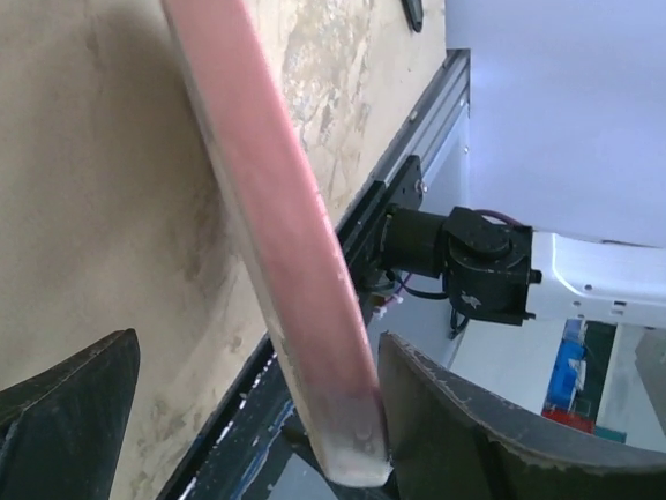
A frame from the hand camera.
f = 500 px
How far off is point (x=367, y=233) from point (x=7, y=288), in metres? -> 0.336 metres
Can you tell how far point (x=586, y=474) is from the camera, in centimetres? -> 5.0 centimetres
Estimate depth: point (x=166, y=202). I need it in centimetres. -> 25.9 centimetres
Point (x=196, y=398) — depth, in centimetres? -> 31.7 centimetres
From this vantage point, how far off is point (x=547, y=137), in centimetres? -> 69.9 centimetres
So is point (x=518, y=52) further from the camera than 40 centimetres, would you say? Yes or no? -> yes
